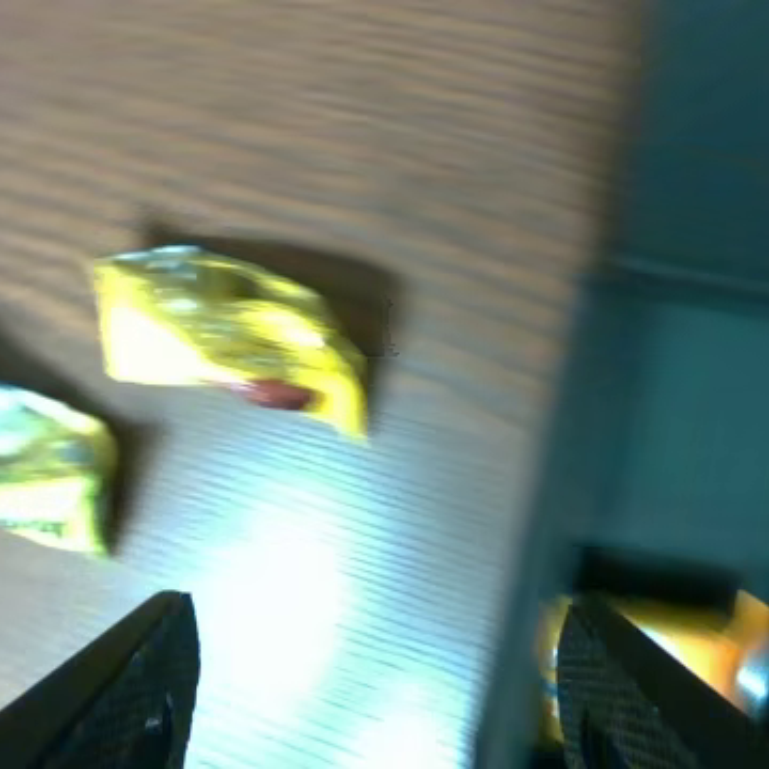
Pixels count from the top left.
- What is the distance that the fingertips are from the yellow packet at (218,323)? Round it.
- 16 cm
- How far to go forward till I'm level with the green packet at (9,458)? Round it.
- 15 cm
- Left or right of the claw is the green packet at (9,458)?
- Left
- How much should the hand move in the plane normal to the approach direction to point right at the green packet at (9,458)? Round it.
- Left 14 cm and down 7 cm
